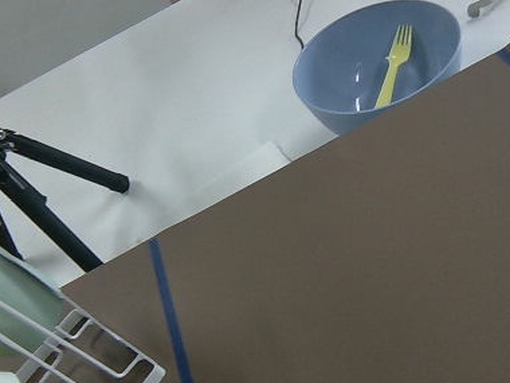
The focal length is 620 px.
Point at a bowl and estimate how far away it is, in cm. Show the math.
Location: (340, 69)
Opposite edges: (302, 100), (451, 14)
Span in pixels = √((451 - 302)² + (100 - 14)²) = 172 px
Real span ≈ 19.2 cm
Distance from the camera = focal length × real span / span in pixels = 620 × 19.2 / 172 = 69.2 cm
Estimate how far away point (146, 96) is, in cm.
98.3
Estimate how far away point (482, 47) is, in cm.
79.1
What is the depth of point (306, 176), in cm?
60.3
